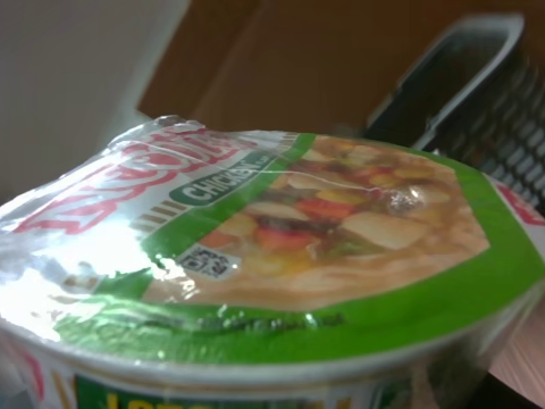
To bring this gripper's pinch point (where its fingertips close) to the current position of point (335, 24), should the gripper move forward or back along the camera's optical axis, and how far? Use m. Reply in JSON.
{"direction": "forward", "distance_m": 0.723}

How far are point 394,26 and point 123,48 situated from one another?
149.9cm

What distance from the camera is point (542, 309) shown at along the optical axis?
0.52 m

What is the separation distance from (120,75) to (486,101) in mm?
1856

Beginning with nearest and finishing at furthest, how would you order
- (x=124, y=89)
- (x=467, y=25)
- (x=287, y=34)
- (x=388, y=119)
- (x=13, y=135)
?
(x=467, y=25), (x=388, y=119), (x=287, y=34), (x=124, y=89), (x=13, y=135)

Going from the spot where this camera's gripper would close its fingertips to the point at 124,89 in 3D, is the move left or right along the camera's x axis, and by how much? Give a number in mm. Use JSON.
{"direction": "left", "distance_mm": 782}

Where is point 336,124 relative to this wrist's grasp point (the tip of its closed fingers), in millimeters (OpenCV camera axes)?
(161, -235, 828)

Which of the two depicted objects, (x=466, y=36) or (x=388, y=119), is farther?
(x=388, y=119)

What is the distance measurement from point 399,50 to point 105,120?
1709 mm

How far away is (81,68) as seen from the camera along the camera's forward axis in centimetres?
190.6

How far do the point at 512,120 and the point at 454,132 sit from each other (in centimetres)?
7.9

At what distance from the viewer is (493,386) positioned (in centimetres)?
6.1

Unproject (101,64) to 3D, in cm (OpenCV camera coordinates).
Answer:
(-87.9, -72.2, 188.6)

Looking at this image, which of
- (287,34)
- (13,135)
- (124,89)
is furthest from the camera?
(13,135)

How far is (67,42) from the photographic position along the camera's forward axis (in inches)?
72.48

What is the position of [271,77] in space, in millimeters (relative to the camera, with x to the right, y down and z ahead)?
(-1, -304, 883)

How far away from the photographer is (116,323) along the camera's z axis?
5.4cm

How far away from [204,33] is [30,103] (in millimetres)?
1675

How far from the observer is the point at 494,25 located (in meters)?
0.54

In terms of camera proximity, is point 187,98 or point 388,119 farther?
point 187,98

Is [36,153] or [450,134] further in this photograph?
[36,153]

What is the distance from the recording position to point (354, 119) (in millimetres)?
913

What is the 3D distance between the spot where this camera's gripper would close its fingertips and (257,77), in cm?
86.1

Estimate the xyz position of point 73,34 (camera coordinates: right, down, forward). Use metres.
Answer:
(-0.991, -0.844, 1.819)

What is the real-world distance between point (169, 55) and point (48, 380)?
93.2 centimetres

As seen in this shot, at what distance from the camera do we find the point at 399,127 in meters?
0.78

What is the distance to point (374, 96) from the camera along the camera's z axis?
0.88 metres
